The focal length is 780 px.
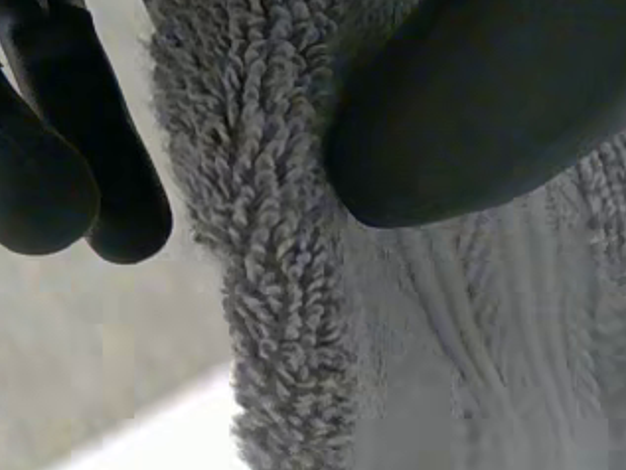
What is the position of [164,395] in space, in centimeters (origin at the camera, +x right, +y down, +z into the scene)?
(-11.4, 12.4, 58.7)

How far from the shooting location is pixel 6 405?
1.820 ft

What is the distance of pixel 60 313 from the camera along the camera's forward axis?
56.4 centimetres

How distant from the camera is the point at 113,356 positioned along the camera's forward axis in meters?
0.576

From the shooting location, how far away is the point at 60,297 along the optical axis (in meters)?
0.564

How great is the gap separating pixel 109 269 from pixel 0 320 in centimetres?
8.7

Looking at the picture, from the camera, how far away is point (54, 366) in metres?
0.564

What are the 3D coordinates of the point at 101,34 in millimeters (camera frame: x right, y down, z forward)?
(-156, -147, 567)

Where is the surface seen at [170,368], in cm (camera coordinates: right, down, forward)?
(-11.0, 10.3, 58.9)

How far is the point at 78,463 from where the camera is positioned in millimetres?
547

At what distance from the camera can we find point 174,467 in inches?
17.43

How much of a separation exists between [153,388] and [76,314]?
0.267 feet

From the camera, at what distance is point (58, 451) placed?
1.856 ft

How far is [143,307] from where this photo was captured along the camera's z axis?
0.581 meters
